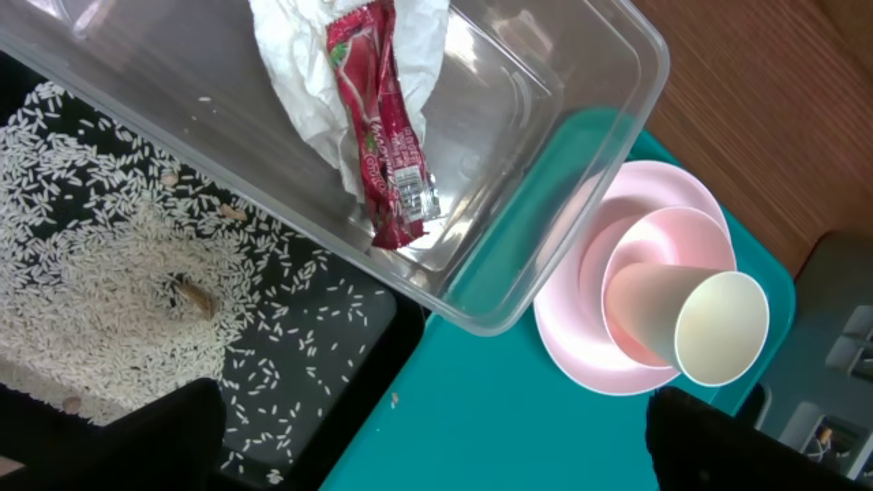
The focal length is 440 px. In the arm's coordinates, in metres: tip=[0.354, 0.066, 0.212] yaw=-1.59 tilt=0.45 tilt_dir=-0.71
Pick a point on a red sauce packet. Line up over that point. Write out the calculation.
Red sauce packet: pixel (374, 113)
Where the gripper would land: (345, 260)
Gap right in the image ≈ 0.013 m
Gap up in the image ≈ 0.089 m
Image right, in the arm's axes = (cos(yaw), sin(yaw)) = (cos(-1.59), sin(-1.59)) = (-0.019, -1.000)
Image up, in the arm's axes = (-sin(yaw), cos(yaw)) = (1.000, -0.019)
Move = gap right · image right + gap up · image up = 0.013 · (-0.019, -1.000) + 0.089 · (1.000, -0.019) = (0.089, -0.015) m
Goal = tip + move = (0.354, 0.066) + (0.089, -0.015) = (0.443, 0.051) m
Distance to move = √(0.089² + (-0.015)²) = 0.090 m
Lined up already (within 0.02 m)? 0.090 ≥ 0.02, so no
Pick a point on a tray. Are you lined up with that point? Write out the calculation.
Tray: pixel (495, 427)
Where the gripper would land: (345, 260)
Gap right in the image ≈ 0.115 m
Gap up in the image ≈ -0.138 m
Image right, in the arm's axes = (cos(yaw), sin(yaw)) = (cos(-1.59), sin(-1.59)) = (-0.019, -1.000)
Image up, in the arm's axes = (-sin(yaw), cos(yaw)) = (1.000, -0.019)
Move = gap right · image right + gap up · image up = 0.115 · (-0.019, -1.000) + (-0.138) · (1.000, -0.019) = (-0.140, -0.112) m
Goal = tip + move = (0.354, 0.066) + (-0.140, -0.112) = (0.214, -0.046) m
Distance to move = √((-0.140)² + (-0.112)²) = 0.179 m
Lined up (within 0.02 m)? 0.179 ≥ 0.02, so no
